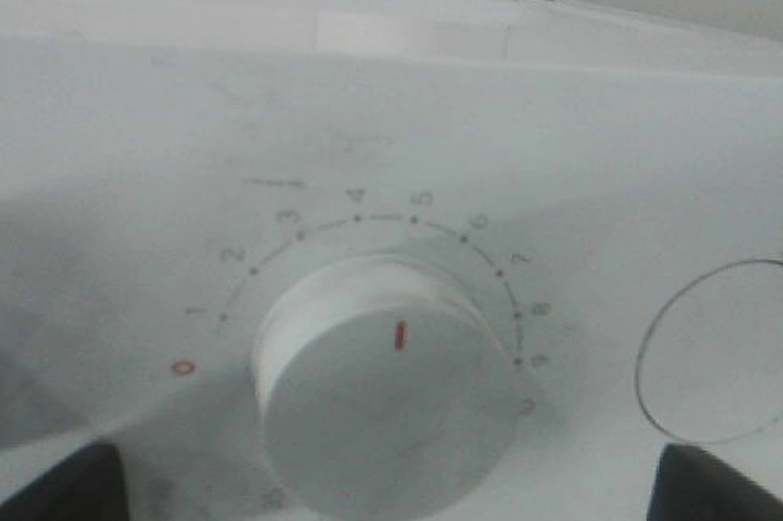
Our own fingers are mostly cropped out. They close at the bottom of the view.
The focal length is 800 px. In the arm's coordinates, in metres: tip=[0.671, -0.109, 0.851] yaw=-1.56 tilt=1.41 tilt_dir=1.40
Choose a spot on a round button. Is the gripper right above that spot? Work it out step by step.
Round button: at (735, 351)
Going straight down, the gripper lands at: (383, 504)
Error right in the picture ≈ -0.009 m (as if seen from straight overhead; perspective puts the point's pixel right of the landing spot)
Error up in the picture ≈ 0.019 m
Picture right, in the arm's axes = (cos(yaw), sin(yaw)) = (cos(-1.56), sin(-1.56)) = (0.011, -1.000)
Picture up, in the arm's axes = (-sin(yaw), cos(yaw)) = (1.000, 0.011)
Move = error right × picture right + error up × picture up = -0.009 × (0.011, -1.000) + 0.019 × (1.000, 0.011) = (0.019, 0.009) m
Goal = tip + move = (0.671, -0.109) + (0.019, 0.009) = (0.690, -0.100) m
Length of the move = √(0.019² + 0.009²) = 0.021 m
Lined up (within 0.02 m)? 0.021 ≥ 0.02, so no
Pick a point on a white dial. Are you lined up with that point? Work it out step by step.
White dial: at (379, 407)
Going straight down, the gripper lands at: (383, 504)
Error right in the picture ≈ 0.009 m
Error up in the picture ≈ 0.018 m
Picture right, in the arm's axes = (cos(yaw), sin(yaw)) = (cos(-1.56), sin(-1.56)) = (0.011, -1.000)
Picture up, in the arm's axes = (-sin(yaw), cos(yaw)) = (1.000, 0.011)
Move = error right × picture right + error up × picture up = 0.009 × (0.011, -1.000) + 0.018 × (1.000, 0.011) = (0.018, -0.009) m
Goal = tip + move = (0.671, -0.109) + (0.018, -0.009) = (0.689, -0.118) m
Length of the move = √(0.018² + (-0.009)²) = 0.02012 m
Lined up (within 0.02 m)? 0.02012 ≥ 0.02, so no
